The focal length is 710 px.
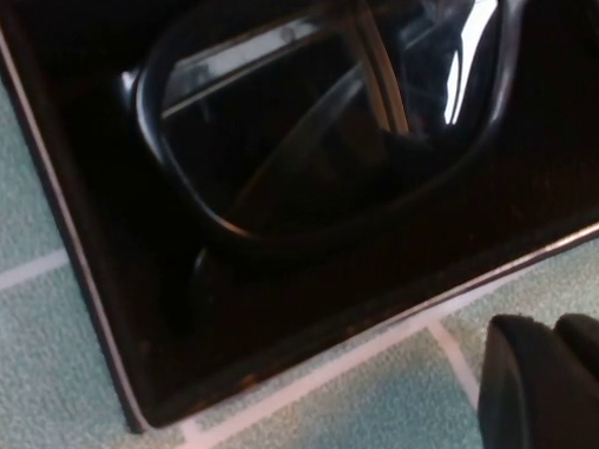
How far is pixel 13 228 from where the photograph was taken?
13.2 centimetres

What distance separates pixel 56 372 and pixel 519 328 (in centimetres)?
8.0

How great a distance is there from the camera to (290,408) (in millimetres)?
132

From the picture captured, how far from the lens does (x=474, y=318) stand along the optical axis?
142 mm

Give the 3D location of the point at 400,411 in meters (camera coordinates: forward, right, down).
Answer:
(0.135, 0.019, 0.035)

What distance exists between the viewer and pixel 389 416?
0.443 feet

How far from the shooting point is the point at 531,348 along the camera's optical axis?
10.1 centimetres

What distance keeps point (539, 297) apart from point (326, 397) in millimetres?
48

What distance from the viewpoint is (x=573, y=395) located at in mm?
88

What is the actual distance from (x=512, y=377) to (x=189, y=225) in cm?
6.1

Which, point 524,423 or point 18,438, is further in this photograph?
point 18,438

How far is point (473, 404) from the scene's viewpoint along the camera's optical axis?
13.8 centimetres

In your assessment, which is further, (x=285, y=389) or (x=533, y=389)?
(x=285, y=389)

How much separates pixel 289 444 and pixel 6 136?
7.9 centimetres

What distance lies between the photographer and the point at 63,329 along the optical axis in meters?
0.129

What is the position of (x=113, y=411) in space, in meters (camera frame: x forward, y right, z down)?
(0.128, -0.033, 0.034)

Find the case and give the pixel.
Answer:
(112, 269)

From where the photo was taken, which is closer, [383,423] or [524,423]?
[524,423]
